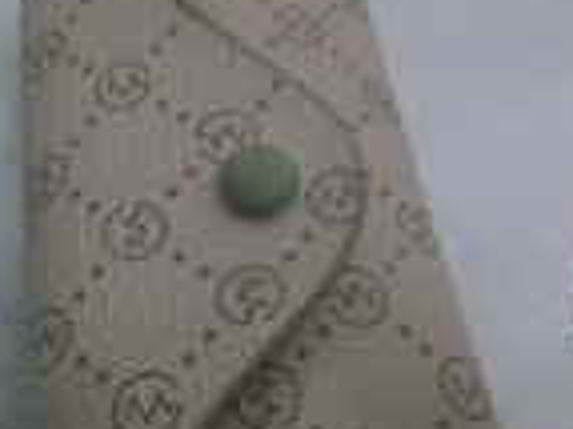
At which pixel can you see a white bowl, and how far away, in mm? I'd need a view that shows the white bowl, and this one doesn't.
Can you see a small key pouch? Yes.
